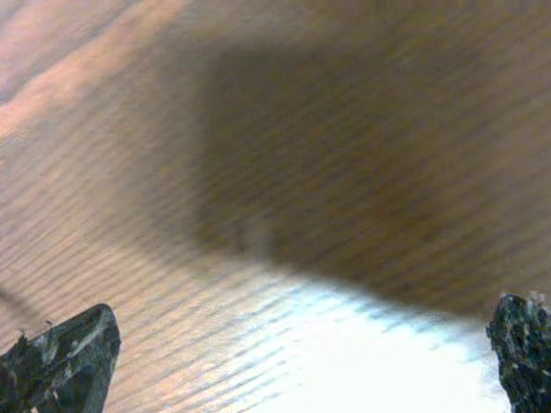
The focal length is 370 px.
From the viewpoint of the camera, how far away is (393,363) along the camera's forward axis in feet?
0.406

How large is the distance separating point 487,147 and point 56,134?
0.526ft

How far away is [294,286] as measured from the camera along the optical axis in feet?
0.431

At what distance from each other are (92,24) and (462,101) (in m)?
0.139

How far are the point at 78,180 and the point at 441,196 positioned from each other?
137 millimetres

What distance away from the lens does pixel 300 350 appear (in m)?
0.132

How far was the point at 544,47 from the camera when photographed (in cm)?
10.6

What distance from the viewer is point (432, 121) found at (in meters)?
0.116

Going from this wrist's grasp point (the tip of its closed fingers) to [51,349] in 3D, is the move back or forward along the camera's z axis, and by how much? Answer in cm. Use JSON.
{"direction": "back", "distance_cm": 2.1}

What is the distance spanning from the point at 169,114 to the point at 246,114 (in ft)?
0.099

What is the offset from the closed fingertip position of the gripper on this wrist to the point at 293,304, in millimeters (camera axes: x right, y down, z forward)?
(1, 0, 37)

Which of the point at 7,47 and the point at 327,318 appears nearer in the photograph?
the point at 327,318

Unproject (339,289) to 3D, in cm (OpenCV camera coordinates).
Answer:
(2.2, 2.9, 12.7)

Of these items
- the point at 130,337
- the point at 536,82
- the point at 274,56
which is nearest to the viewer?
the point at 536,82

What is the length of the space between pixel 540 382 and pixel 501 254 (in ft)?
0.142

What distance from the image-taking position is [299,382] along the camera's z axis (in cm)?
13.3

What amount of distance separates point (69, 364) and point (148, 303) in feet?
0.230

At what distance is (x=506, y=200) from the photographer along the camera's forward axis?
111 mm

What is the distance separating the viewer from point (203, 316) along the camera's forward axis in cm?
14.2

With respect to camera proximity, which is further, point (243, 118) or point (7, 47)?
point (7, 47)

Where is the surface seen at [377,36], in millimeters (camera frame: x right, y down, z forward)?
(33, -55, 118)

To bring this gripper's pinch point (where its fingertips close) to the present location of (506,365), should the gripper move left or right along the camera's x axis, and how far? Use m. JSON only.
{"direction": "right", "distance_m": 0.050}

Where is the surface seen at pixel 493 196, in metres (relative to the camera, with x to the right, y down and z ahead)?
(0.068, -0.003, 0.112)

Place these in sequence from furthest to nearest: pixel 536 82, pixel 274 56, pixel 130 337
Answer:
pixel 130 337 → pixel 274 56 → pixel 536 82

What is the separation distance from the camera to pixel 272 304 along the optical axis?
5.28 inches

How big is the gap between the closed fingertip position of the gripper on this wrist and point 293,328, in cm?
3.9

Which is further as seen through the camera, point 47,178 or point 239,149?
point 47,178
